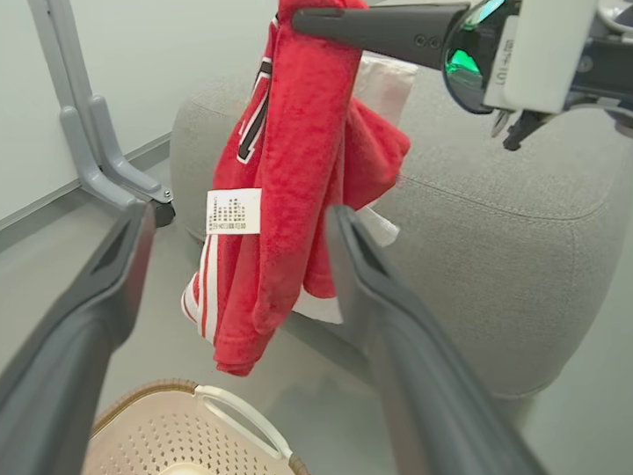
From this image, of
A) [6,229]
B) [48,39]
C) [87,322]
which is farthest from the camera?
[6,229]

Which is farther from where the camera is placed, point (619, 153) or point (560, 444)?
point (560, 444)

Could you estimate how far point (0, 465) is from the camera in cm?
4.9

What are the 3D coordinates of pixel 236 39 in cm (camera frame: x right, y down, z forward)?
(-20.7, -53.2, 109.1)

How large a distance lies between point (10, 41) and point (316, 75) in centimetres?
68.2

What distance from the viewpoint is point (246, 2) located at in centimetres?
107.0

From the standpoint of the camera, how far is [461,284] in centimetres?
46.0

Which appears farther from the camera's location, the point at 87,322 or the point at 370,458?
the point at 370,458

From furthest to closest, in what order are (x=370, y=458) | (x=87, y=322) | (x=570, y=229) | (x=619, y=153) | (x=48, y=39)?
1. (x=48, y=39)
2. (x=370, y=458)
3. (x=619, y=153)
4. (x=570, y=229)
5. (x=87, y=322)

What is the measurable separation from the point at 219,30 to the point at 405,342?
1.12 metres

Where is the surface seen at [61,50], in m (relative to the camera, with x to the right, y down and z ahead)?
(-0.465, -0.346, 0.691)

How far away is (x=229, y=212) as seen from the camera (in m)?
0.24

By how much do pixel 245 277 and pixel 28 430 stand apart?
0.20m

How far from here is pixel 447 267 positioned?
458mm

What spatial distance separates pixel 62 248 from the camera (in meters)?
0.78

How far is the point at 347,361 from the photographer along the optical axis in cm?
67.2

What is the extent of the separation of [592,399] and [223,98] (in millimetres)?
642

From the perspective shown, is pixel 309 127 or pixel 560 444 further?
pixel 560 444

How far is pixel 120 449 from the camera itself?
44.1 centimetres

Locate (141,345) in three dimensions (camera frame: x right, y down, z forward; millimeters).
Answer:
(-268, 169, 645)

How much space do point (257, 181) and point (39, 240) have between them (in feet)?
2.48

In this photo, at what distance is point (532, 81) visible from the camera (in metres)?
0.16

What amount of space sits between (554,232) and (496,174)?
2.79 inches
